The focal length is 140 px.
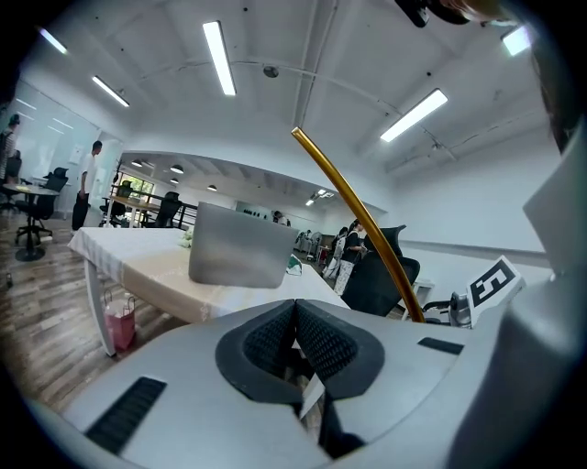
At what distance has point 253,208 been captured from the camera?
5525 millimetres

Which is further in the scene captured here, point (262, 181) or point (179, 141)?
point (262, 181)

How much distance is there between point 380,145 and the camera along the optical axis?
2791mm

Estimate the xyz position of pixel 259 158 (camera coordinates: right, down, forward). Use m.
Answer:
(-0.834, -1.804, 3.104)

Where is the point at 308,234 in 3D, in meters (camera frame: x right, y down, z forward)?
(0.638, 0.093, 5.782)

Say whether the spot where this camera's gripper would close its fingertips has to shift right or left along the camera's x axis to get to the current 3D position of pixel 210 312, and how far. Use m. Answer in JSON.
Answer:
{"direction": "left", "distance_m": 0.230}

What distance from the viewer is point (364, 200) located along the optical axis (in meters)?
3.463

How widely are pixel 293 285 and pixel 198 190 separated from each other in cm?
637.7

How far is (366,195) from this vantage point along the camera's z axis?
11.371ft

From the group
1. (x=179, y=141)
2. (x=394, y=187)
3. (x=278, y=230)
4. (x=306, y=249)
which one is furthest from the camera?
(x=306, y=249)

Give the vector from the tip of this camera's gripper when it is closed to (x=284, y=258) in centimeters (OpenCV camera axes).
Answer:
(-4.2, 5.1, 43.6)

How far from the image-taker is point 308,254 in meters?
5.386

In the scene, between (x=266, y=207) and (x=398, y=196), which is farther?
(x=266, y=207)

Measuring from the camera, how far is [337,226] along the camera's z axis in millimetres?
5641

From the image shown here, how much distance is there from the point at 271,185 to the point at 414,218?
5.009 metres

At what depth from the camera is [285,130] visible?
3.101 m

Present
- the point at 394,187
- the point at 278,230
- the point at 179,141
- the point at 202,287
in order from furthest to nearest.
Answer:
the point at 394,187 > the point at 179,141 > the point at 278,230 > the point at 202,287

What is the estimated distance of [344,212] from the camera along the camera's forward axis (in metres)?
5.616

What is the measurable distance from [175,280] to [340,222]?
5814mm

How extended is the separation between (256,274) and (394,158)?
4393mm

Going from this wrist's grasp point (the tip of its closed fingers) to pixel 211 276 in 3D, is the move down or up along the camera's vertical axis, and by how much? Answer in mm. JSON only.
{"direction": "down", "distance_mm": 88}

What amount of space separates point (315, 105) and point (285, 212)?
3857 millimetres

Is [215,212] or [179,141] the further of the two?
[179,141]

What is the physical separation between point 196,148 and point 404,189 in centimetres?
575.6

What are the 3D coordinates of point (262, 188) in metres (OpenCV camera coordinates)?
(-1.257, -1.834, 5.490)

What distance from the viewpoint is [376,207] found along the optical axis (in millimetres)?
3548

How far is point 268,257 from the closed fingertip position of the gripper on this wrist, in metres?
0.407
